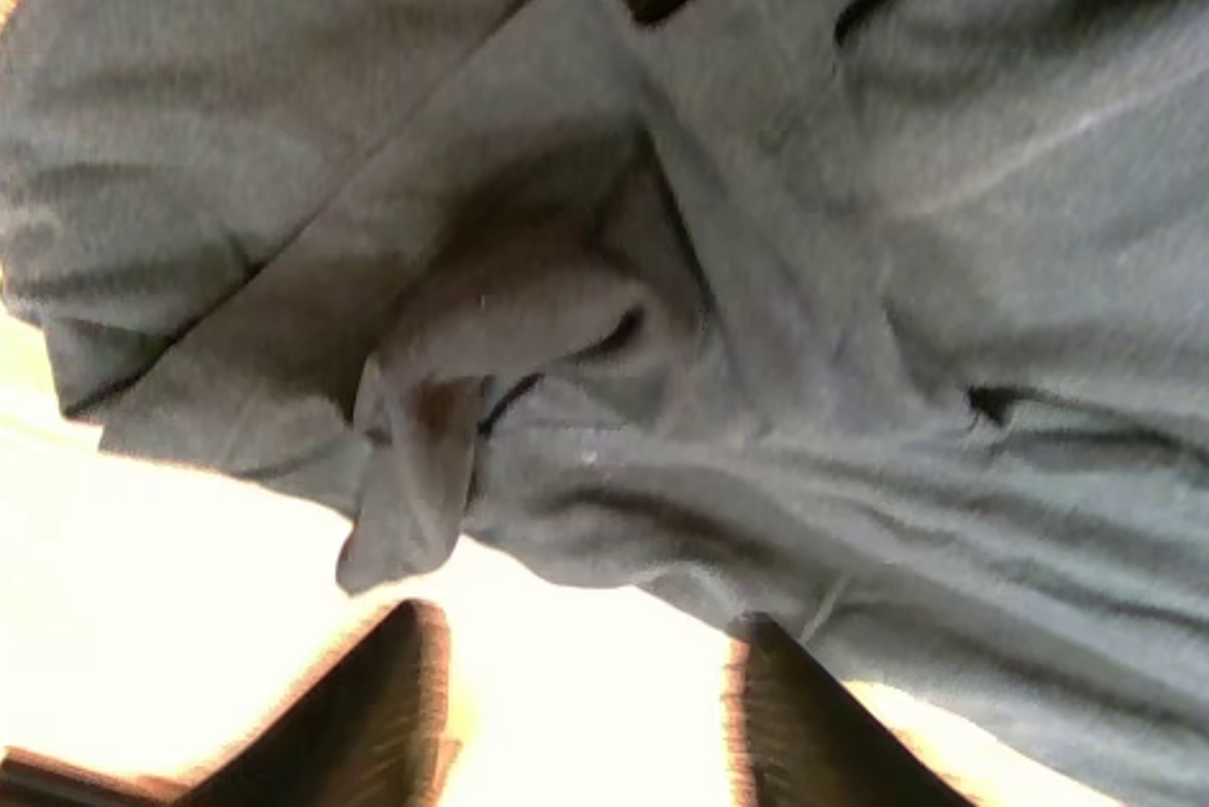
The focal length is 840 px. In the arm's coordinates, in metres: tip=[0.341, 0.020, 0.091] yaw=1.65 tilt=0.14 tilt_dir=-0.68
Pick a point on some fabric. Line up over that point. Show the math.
Fabric: at (767, 247)
Spot straight below the gripper: (624, 329)
Offset right in the image ≈ 0.025 m
Offset up in the image ≈ 0.015 m
Image right, in the arm's axes = (cos(yaw), sin(yaw)) = (cos(1.65), sin(1.65)) = (-0.079, 0.997)
Image up, in the arm's axes = (-sin(yaw), cos(yaw)) = (-0.997, -0.079)
Move = offset right · image right + offset up · image up = 0.025 · (-0.079, 0.997) + 0.015 · (-0.997, -0.079) = (-0.017, 0.024) m
New position = tip + move = (0.341, 0.020) + (-0.017, 0.024) = (0.324, 0.044) m
Distance to move = √((-0.017)² + 0.024²) = 0.029 m
Lined up to begin with (within 0.02 m)? 0.029 ≥ 0.02, so no
